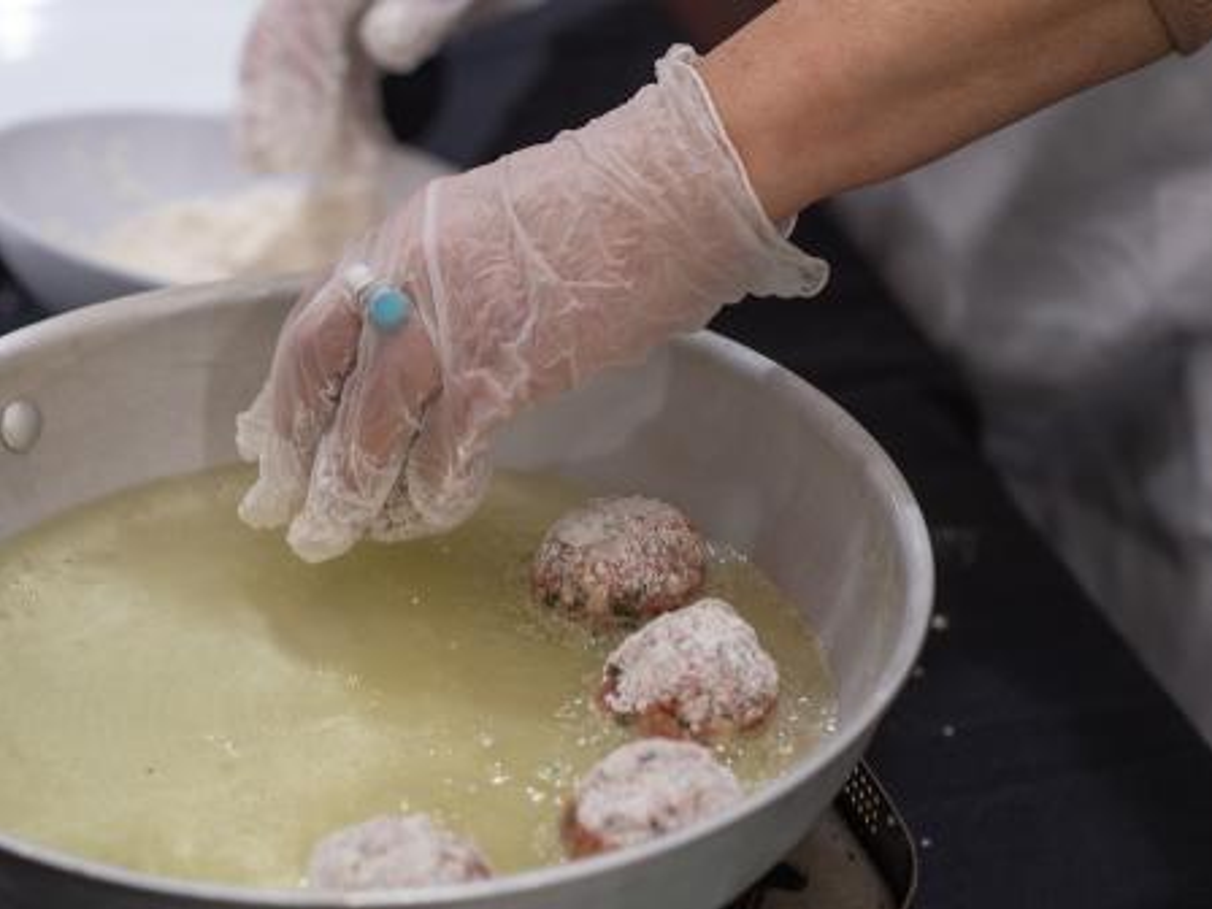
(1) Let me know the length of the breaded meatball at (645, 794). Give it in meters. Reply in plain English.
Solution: Physically, the breaded meatball at (645, 794) is about 0.043 metres in length.
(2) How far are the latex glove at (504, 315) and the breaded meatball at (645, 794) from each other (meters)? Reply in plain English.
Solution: In the real scene, the latex glove at (504, 315) and the breaded meatball at (645, 794) are separated by 0.155 metres, point to point.
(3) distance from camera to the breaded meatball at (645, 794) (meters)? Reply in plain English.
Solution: The distance between the lens and the breaded meatball at (645, 794) is 0.746 metres.
